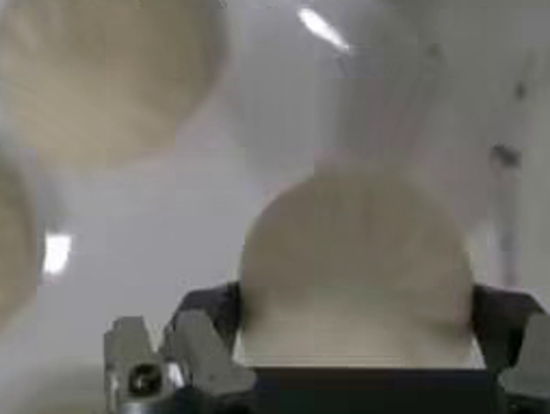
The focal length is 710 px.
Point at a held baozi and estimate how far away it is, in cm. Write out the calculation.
Pixel: (354, 269)
Edges: (241, 268), (470, 268)
Size in the image = 470 - 241 = 229 px
Physical size ≈ 7.3 cm
Depth = focal length · physical size / size in the image = 710 · 7.3 / 229 = 22.6 cm
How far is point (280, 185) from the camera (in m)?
0.320
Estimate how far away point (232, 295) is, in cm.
22.2
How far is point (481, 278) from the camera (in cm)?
34.2
